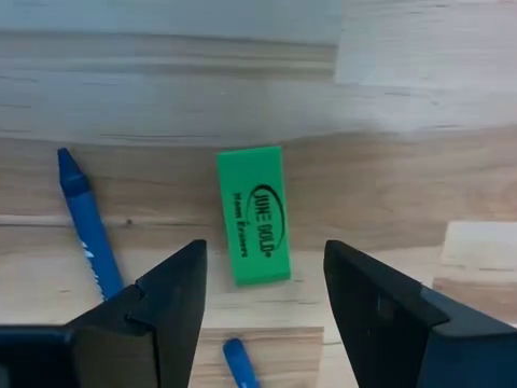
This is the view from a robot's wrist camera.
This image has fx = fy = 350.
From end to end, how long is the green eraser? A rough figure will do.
approx. 0.05 meters

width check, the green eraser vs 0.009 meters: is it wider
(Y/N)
Y

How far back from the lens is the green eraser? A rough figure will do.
approx. 0.11 meters

